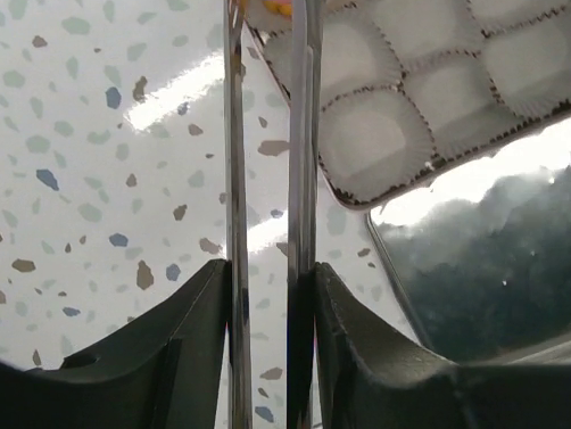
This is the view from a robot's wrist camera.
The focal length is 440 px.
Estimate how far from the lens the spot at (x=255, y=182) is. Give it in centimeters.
Close to 33.8 centimeters.
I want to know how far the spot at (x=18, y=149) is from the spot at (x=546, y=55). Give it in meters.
Around 0.391 meters, point to point.
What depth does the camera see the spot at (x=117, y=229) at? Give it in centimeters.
That's 36.3 centimeters.
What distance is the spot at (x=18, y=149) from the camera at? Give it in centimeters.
It's roughly 34.9 centimeters from the lens.
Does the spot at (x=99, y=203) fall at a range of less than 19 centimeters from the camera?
No.
